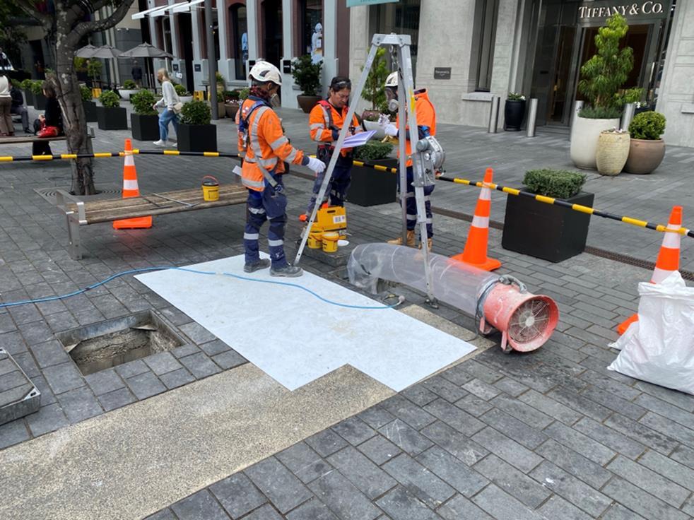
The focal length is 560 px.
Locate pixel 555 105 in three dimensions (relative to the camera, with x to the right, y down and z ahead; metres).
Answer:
(6.60, -4.88, 17.84)

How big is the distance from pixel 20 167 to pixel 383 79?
857 centimetres

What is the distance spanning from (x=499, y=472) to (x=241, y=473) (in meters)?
1.36

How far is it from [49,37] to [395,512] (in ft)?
28.7

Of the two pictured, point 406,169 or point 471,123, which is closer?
point 406,169

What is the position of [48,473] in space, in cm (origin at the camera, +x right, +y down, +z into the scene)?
(-153, 110, 290)

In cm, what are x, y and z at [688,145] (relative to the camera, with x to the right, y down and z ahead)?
(841, -281, 1389)

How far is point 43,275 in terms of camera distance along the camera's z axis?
17.9 feet

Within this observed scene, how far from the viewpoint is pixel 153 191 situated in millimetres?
9242

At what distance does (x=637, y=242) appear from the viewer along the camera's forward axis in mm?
6977

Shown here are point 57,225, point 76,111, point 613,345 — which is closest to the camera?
point 613,345

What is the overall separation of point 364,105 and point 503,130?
550 cm

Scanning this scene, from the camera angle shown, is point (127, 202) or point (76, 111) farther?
point (76, 111)

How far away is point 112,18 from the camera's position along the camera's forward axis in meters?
8.38

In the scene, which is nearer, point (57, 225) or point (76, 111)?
point (57, 225)

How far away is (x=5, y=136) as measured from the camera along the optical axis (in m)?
14.1

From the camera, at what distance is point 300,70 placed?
21844 mm

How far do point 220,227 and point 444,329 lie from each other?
12.2 feet

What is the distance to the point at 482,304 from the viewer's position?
4.27 m

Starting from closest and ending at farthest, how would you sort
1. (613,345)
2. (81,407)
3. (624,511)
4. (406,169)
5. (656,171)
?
(624,511) → (81,407) → (613,345) → (406,169) → (656,171)

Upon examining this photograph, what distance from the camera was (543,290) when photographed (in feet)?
18.0

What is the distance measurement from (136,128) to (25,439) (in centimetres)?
1330

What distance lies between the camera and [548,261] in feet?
20.6
